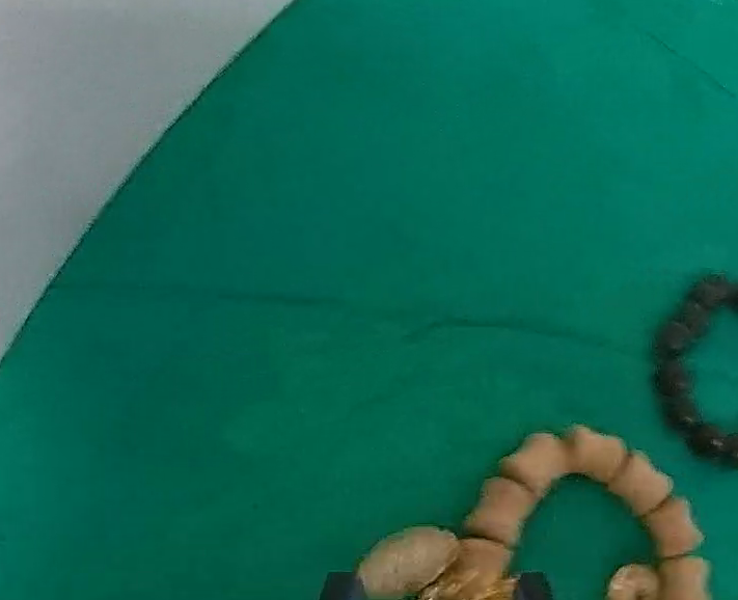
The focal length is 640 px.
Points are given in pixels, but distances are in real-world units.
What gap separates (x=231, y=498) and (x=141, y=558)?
0.029 m

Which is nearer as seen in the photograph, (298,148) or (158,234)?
(158,234)

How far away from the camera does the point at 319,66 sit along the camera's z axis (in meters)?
0.238

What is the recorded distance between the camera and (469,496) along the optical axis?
16.8cm

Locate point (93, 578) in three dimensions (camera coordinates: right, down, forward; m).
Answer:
(-0.072, 0.067, 0.141)

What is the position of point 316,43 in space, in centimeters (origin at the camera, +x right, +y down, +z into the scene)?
(-2.3, -10.5, 24.5)

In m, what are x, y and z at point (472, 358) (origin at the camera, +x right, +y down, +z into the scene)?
(0.031, 0.017, 0.189)

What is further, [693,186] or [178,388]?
[693,186]

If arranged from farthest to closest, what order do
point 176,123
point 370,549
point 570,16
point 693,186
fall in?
point 570,16 > point 693,186 > point 176,123 > point 370,549

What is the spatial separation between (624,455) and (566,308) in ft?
0.175

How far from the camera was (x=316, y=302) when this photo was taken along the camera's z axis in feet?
0.619

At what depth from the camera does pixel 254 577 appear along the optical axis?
148 millimetres

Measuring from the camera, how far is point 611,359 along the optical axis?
0.198m

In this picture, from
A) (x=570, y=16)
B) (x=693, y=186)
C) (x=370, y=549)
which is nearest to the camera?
(x=370, y=549)

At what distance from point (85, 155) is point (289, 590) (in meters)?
0.131

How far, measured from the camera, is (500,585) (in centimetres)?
14.7

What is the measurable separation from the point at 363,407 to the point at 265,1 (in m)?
0.163

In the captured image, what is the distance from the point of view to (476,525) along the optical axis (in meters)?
0.156

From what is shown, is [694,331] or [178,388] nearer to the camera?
[178,388]

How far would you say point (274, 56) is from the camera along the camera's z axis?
237 mm

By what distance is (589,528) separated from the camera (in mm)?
169

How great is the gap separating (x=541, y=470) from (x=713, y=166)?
18.2 centimetres

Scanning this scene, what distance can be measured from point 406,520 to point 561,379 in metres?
0.067
